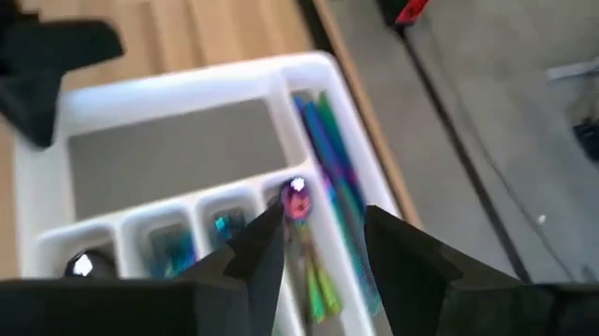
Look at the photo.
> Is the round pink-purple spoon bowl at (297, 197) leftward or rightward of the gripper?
left
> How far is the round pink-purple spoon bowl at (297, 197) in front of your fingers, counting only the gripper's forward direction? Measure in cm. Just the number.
17.5
